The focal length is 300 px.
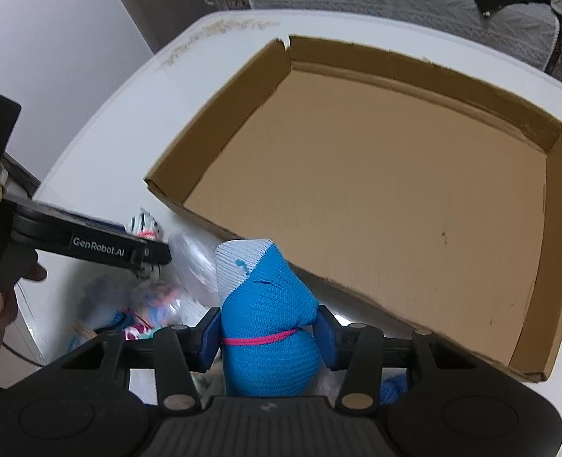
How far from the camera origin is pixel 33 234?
0.135 meters

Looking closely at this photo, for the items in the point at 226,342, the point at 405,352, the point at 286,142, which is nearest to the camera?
the point at 405,352

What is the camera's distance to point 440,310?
171mm

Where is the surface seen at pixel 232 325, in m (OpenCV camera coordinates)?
(-0.019, 0.039, 0.116)

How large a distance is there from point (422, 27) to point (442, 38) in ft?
0.134

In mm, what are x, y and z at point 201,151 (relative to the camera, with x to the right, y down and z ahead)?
(-74, -72, 268)

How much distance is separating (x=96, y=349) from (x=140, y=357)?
14mm

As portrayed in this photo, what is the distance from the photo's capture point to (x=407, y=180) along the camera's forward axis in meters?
0.224

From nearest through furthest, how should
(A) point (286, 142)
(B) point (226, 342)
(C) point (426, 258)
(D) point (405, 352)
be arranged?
1. (D) point (405, 352)
2. (B) point (226, 342)
3. (C) point (426, 258)
4. (A) point (286, 142)

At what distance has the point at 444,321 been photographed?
0.549 ft

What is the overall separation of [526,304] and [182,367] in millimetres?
210

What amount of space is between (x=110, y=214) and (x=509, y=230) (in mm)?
398

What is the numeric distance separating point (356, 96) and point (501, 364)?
26.5 centimetres

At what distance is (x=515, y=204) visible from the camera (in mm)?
185

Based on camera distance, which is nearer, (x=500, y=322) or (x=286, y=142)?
(x=500, y=322)

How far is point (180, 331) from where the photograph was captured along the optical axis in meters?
0.096

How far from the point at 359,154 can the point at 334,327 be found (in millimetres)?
181

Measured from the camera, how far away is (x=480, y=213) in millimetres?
192

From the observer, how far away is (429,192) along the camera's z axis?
0.214m

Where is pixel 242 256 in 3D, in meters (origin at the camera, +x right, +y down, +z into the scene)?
(-0.016, 0.012, 0.128)

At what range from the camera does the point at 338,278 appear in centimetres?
20.3

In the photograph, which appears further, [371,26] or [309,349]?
[371,26]
